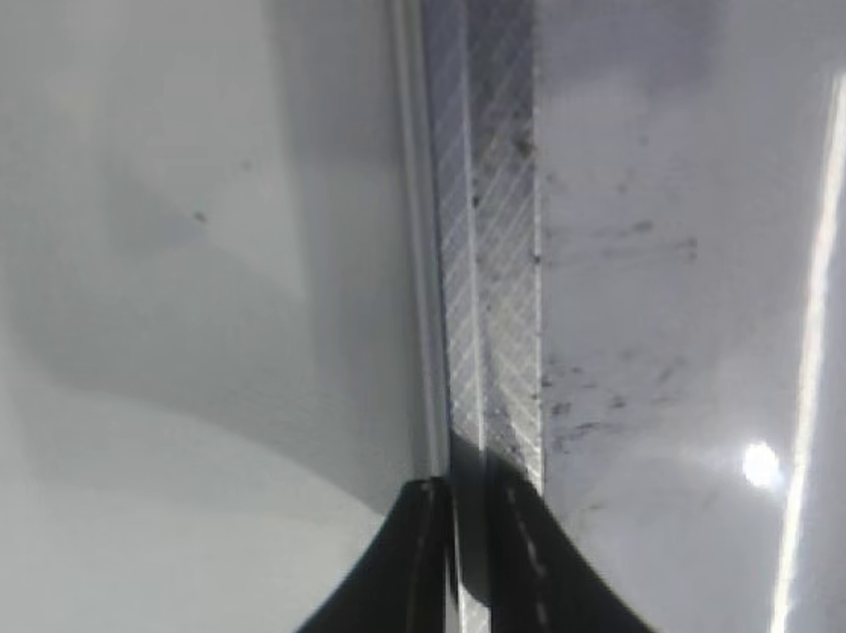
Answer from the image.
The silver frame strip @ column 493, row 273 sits 4 centimetres from the gripper's fingertips.
